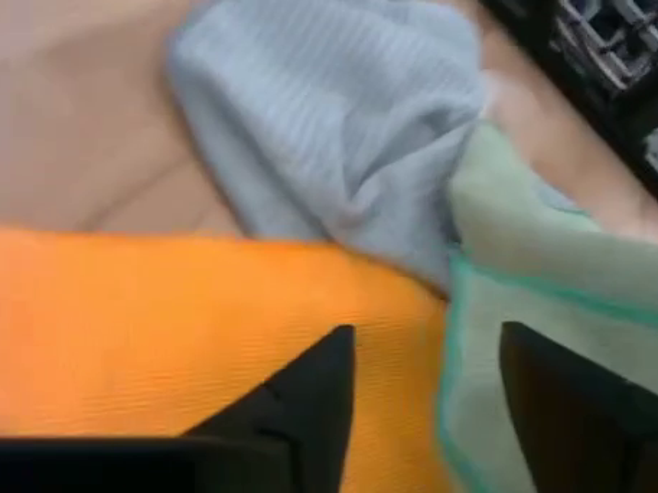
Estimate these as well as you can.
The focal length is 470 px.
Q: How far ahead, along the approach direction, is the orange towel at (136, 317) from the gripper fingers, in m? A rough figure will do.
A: 0.04 m
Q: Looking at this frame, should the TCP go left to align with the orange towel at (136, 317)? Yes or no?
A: yes
